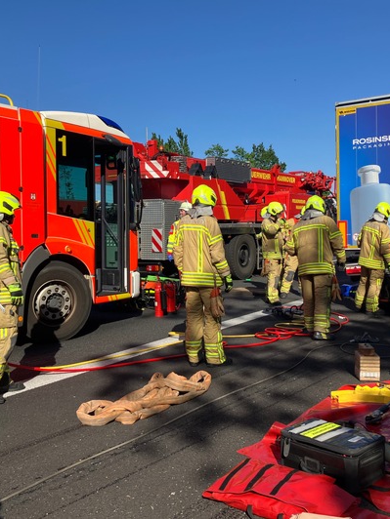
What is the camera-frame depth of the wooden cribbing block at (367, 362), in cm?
503.9
